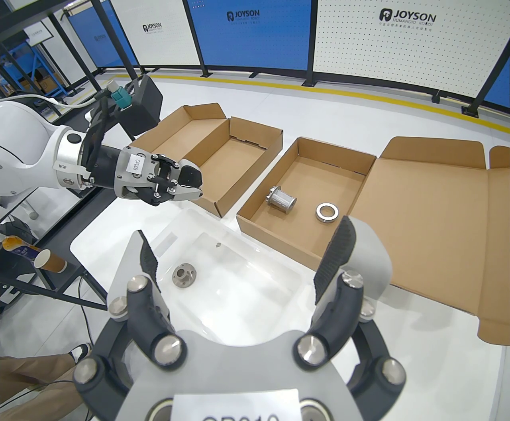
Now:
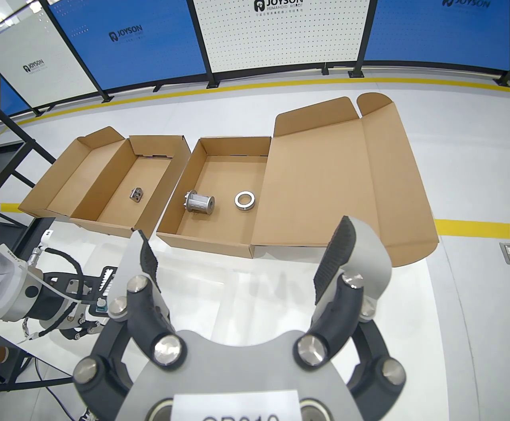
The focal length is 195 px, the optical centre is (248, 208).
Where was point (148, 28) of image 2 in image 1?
[264, 15]
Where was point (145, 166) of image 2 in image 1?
[236, 148]
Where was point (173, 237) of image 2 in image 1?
[248, 223]
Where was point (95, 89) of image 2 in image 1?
[198, 62]
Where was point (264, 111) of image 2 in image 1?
[356, 123]
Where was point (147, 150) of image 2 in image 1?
[242, 134]
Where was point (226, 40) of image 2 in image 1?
[338, 42]
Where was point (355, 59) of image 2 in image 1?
[474, 96]
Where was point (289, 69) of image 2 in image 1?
[395, 86]
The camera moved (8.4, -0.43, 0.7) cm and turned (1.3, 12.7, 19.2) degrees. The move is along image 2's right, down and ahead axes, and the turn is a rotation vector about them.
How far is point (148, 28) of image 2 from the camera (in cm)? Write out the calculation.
Match in image 1: (264, 15)
Lens distortion: too large to triangulate
Depth ~ 126.0 cm
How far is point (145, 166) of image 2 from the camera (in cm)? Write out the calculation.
Match in image 1: (236, 148)
Lens distortion: small
Corrected for the turn = (236, 148) rotated by (-1.3, -12.7, -19.2) degrees = (173, 165)
Shift in x = 173 - 145 = 28 px
Pixels from centre = 173 - 248 = -75 px
Depth = (focal length * move right - pixels from centre * move ahead) / shift = (195 * 8.4 - (-75) * 0.7) / 28 = (1638 - (-52.5)) / 28 = 1690.5 / 28 = 60.4 cm
